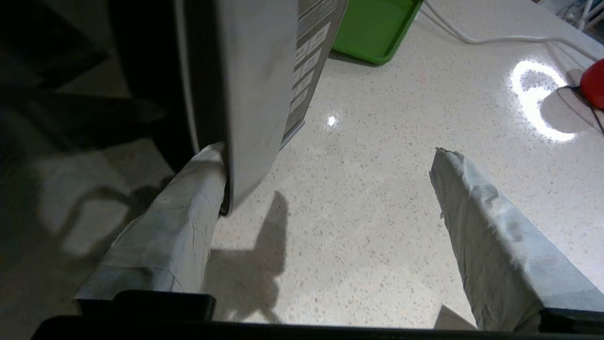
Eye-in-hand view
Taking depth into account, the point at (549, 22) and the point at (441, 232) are 523 mm apart.
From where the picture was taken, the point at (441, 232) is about 313 mm away.
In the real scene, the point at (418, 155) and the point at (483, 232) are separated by 283 mm, point to point.
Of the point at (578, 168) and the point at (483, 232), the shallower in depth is the point at (483, 232).
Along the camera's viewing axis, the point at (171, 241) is 77 mm out.
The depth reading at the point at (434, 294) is 282 mm.
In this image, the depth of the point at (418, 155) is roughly 354 mm.
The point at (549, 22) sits 558 mm from the camera.
